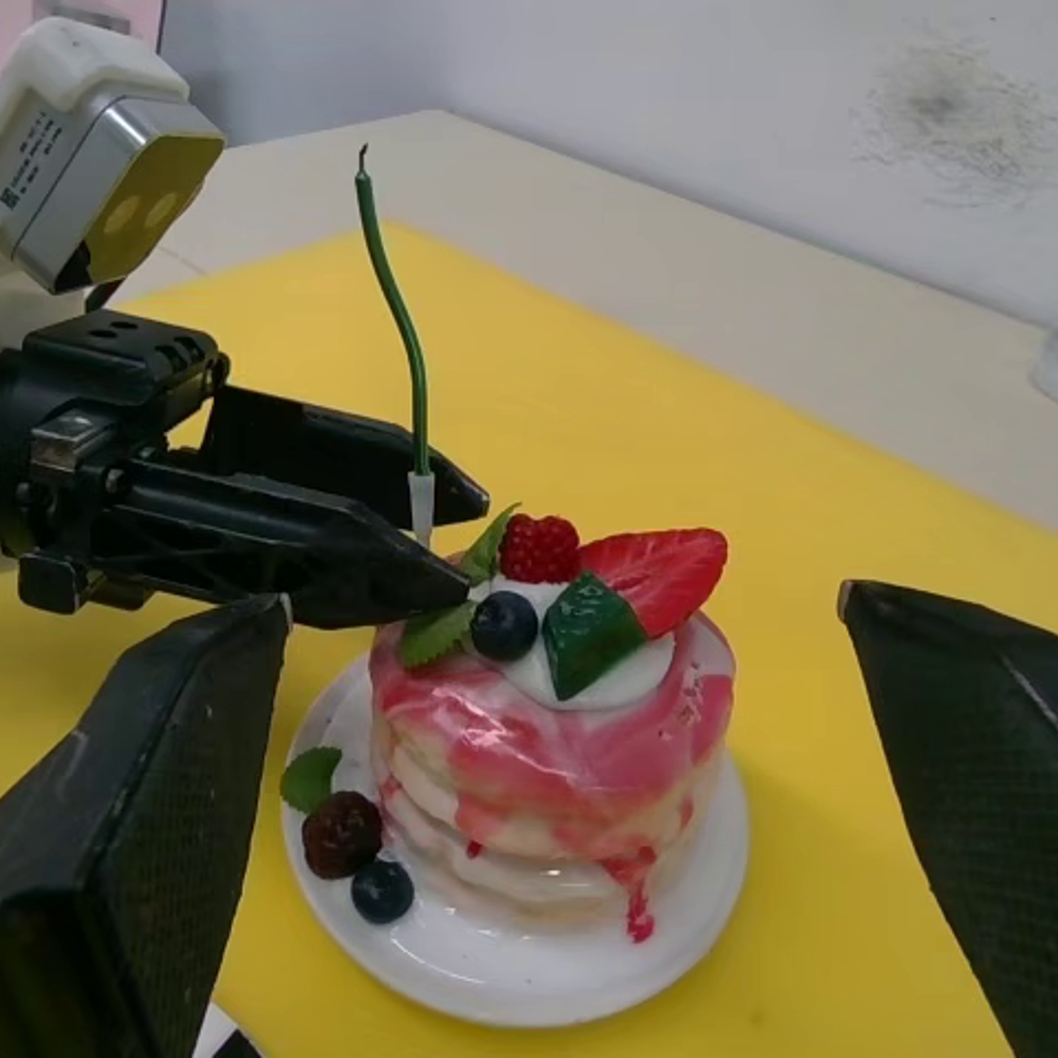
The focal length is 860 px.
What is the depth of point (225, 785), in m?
0.081
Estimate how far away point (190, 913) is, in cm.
7.1
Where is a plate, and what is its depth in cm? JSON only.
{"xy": [488, 970], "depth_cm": 19.1}
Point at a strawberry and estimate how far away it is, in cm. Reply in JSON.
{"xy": [664, 574], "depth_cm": 19.0}
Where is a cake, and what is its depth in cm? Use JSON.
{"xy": [552, 715], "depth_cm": 17.4}
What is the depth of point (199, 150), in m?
0.175
